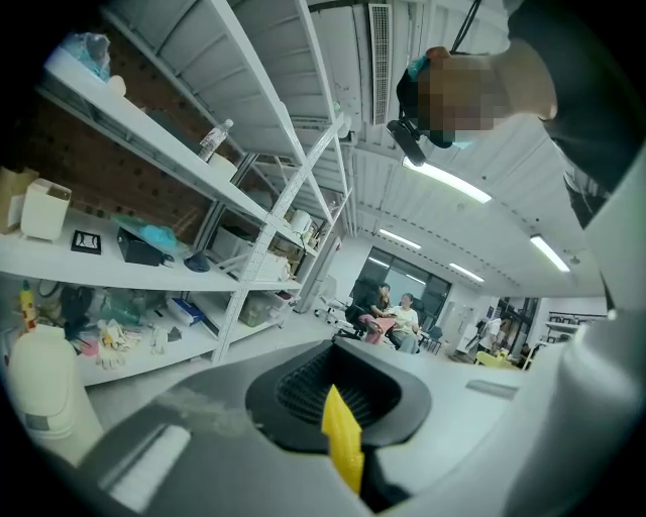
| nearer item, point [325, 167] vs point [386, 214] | point [325, 167] |
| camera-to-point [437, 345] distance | 3.46 m |
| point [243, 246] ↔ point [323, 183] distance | 1.24 m |
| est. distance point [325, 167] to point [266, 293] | 1.33 m |
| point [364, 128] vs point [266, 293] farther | point [364, 128] |
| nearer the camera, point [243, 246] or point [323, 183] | point [243, 246] |
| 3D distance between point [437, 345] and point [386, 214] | 3.92 m |
